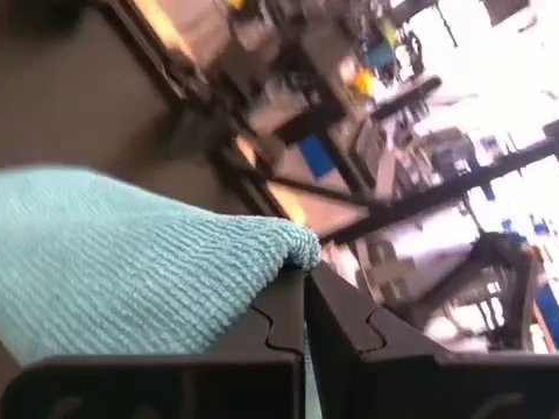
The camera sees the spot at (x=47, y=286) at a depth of 0.11 meters.
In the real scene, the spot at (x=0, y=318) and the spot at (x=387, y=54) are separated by 3.63 meters, point to point.
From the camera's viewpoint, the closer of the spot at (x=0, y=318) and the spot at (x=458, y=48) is the spot at (x=0, y=318).
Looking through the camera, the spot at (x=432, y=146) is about 3.47 meters away.
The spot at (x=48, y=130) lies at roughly 0.46 meters from the camera.
